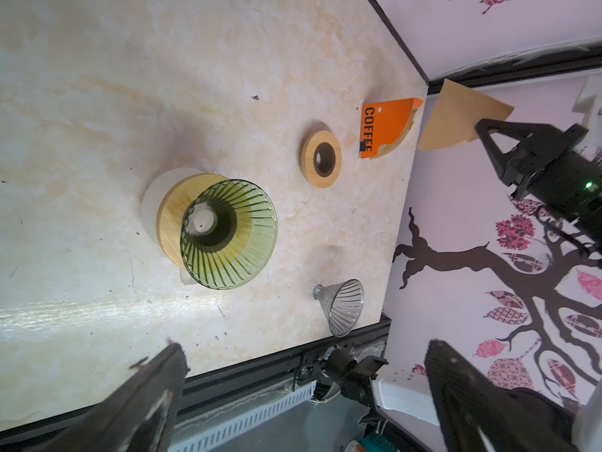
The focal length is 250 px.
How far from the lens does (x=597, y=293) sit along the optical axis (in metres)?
0.535

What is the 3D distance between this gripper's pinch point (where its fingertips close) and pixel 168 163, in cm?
30.5

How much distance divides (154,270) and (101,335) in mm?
85

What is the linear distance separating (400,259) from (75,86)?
856 mm

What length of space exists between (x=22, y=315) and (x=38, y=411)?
0.107m

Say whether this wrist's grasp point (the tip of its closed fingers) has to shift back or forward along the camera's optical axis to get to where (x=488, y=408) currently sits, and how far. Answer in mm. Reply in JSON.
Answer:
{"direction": "back", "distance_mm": 30}

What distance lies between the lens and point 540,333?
0.593m

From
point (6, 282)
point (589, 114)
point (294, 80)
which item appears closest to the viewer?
point (6, 282)

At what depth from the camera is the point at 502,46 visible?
2.088 feet

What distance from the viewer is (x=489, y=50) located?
2.150 ft

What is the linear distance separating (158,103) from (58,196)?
0.139m

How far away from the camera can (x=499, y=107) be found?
1.108 feet

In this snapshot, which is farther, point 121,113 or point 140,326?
point 140,326

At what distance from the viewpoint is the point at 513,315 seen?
631mm

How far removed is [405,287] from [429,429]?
0.372m

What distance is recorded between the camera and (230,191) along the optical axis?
24.2cm

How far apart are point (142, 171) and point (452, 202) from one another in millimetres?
786

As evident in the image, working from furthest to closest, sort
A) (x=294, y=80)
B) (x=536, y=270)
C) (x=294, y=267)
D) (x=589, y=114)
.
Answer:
(x=536, y=270), (x=294, y=267), (x=294, y=80), (x=589, y=114)

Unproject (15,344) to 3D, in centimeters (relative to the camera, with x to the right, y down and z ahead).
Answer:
(-28.4, 11.0, 26.0)

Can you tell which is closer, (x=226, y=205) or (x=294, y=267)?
(x=226, y=205)

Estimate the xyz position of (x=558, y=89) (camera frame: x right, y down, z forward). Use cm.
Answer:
(64.1, -31.7, 60.3)

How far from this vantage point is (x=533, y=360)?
59.9 cm

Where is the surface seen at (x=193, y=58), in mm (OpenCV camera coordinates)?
(-137, -199, 315)

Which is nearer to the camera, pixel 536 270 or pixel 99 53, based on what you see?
pixel 99 53

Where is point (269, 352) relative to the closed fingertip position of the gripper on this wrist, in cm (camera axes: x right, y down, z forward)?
(-6.0, 18.1, 40.4)

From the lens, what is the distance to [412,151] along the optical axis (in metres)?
0.760

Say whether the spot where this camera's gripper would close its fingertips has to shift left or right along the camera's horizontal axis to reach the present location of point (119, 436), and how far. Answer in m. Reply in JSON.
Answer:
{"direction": "left", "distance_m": 0.046}
